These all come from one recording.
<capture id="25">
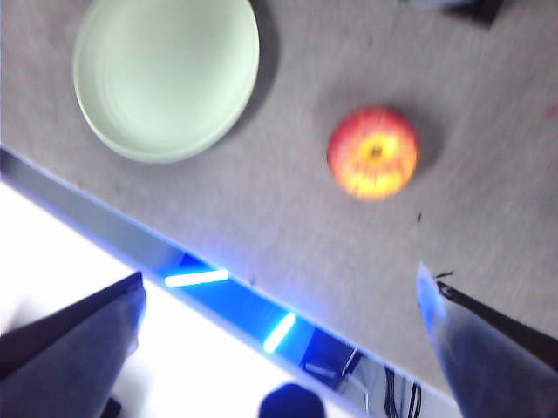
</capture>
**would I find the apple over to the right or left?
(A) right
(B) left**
(A)

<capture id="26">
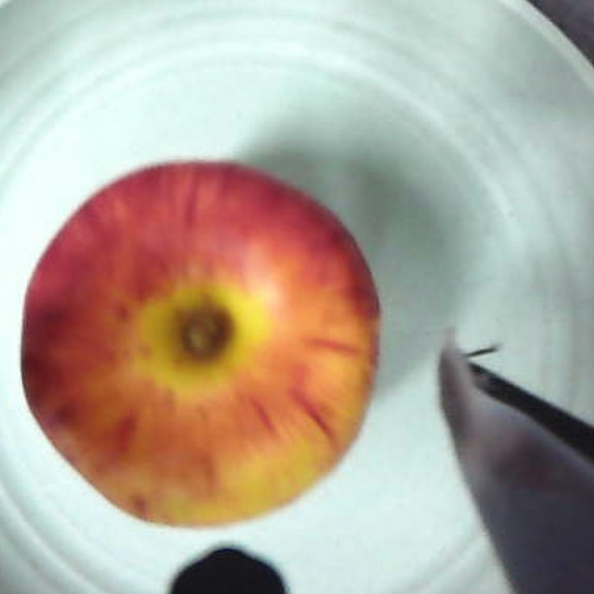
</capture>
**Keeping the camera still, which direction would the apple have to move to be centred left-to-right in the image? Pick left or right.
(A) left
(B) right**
(B)

